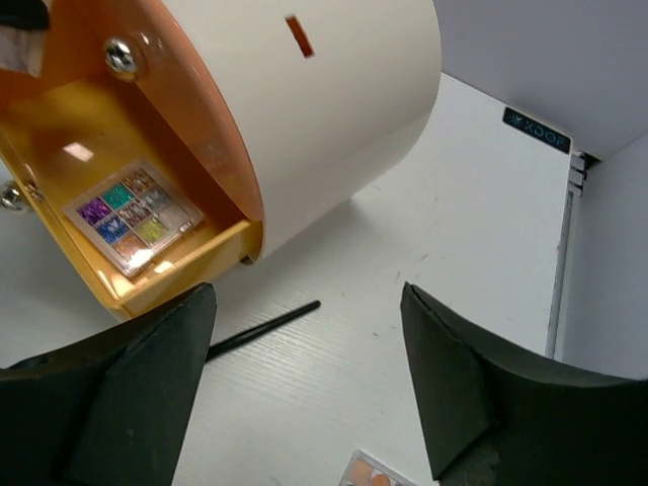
Between the surface at <474, 220> and the multicoloured palette near <135, 215>, the nearer to the camera turns out to be the multicoloured palette near <135, 215>.
Between the surface at <397, 217> and the surface at <396, 62>, the nearer to the camera turns out to be the surface at <396, 62>.
Between the surface at <165, 38> and the surface at <118, 94>, the nearer to the camera turns out to be the surface at <165, 38>.
